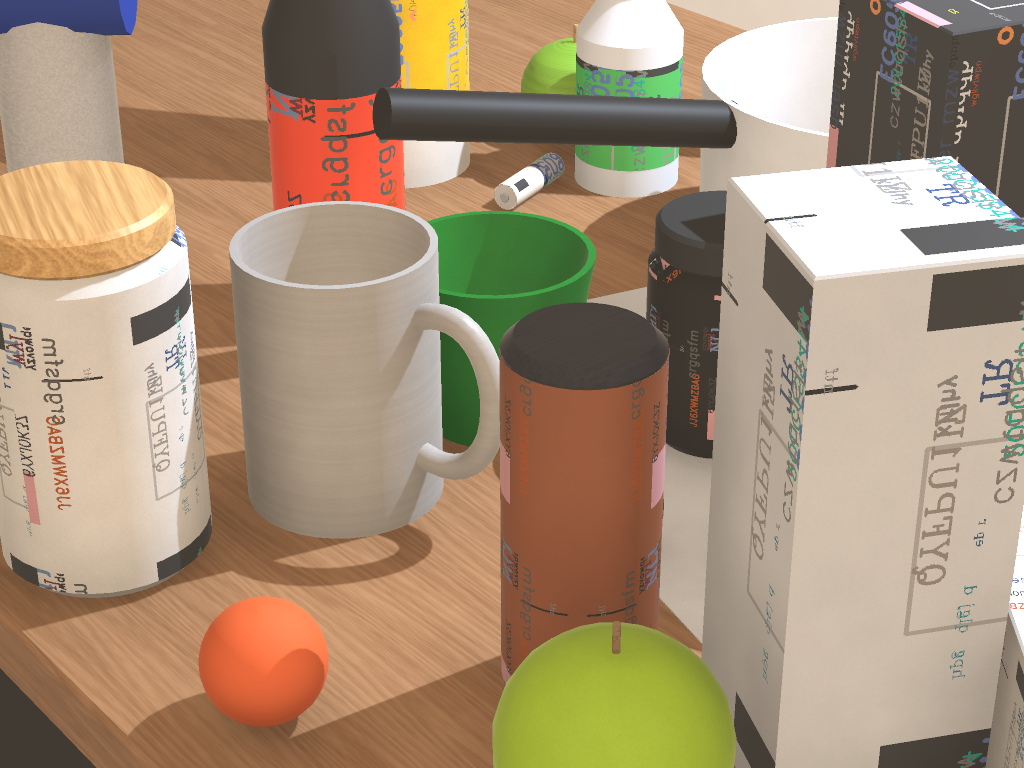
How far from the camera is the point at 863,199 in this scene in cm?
56.2

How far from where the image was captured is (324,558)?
2.445 feet

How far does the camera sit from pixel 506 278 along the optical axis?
846 millimetres

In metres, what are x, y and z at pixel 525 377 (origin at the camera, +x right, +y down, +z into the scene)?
(0.004, -0.002, 0.601)

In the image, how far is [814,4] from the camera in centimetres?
145.4

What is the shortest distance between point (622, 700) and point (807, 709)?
0.201 feet

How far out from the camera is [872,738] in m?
0.602

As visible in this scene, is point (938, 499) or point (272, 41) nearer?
point (938, 499)

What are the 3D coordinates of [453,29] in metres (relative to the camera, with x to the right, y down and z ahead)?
(-0.030, -0.184, 1.025)

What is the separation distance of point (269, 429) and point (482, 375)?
87 mm

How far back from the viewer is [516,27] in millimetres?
1281

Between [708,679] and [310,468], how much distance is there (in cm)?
21.4

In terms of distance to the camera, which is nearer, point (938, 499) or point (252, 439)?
point (938, 499)

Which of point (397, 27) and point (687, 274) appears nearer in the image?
point (687, 274)

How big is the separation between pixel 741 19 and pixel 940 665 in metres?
0.995

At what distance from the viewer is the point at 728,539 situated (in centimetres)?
61.7

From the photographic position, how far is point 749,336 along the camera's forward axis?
1.885 feet
